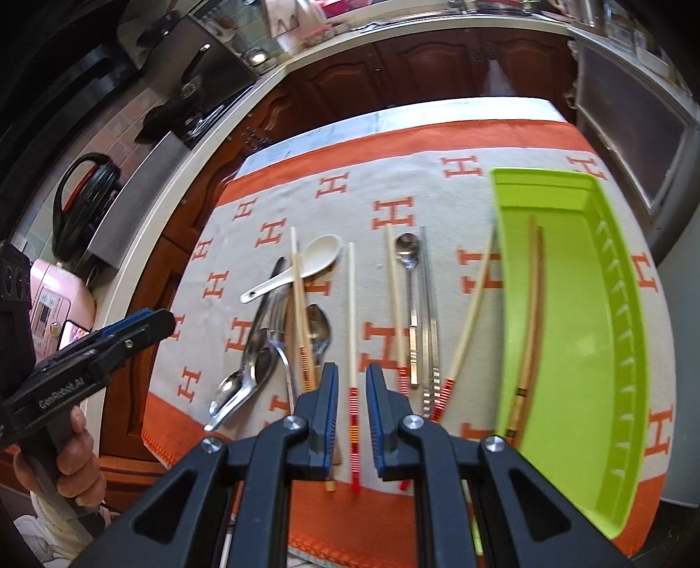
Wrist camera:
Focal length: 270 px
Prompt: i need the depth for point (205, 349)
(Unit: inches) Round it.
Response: 12

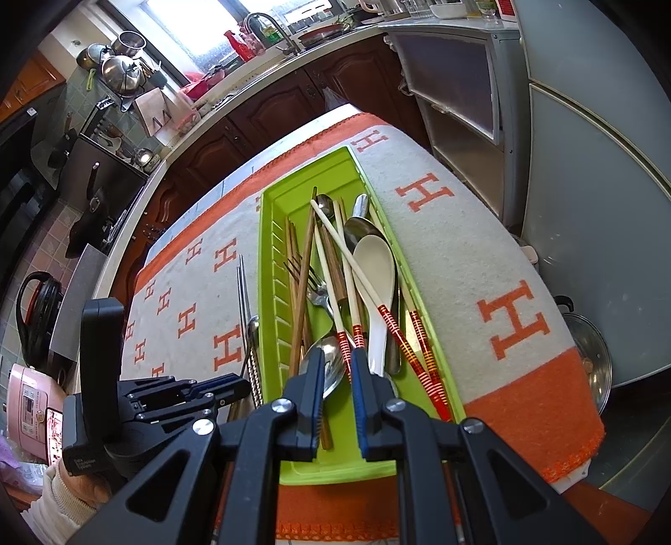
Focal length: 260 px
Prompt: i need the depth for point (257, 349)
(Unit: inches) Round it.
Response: 9

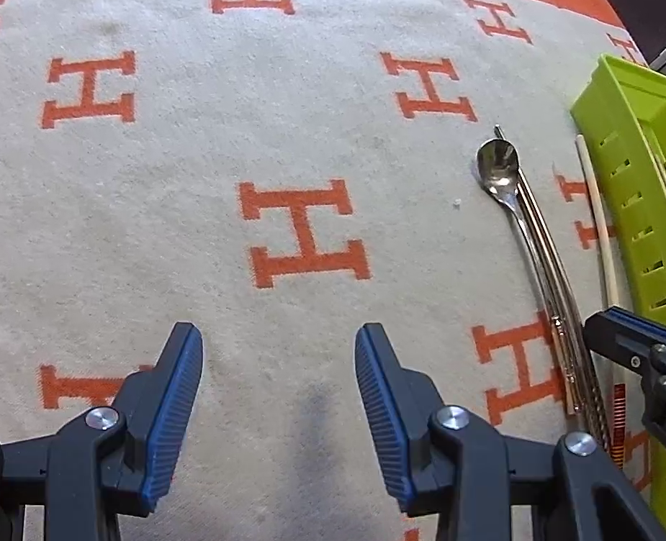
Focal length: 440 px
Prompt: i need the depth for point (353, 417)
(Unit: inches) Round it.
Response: 6

